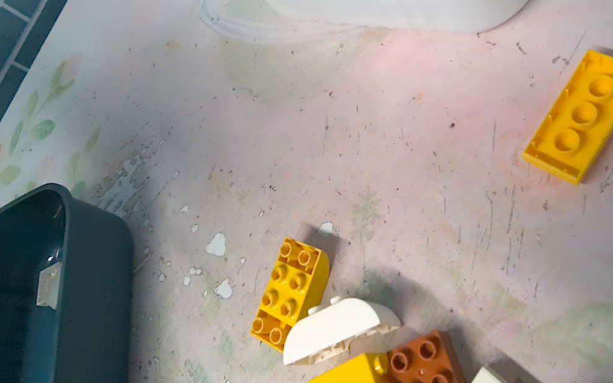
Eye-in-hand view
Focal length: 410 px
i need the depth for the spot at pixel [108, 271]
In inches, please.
14.1in
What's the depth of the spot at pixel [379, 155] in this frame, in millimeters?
281mm
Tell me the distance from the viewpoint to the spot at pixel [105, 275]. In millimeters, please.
356mm
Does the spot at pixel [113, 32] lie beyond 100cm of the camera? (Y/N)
N
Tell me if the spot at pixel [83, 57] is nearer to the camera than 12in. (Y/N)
N
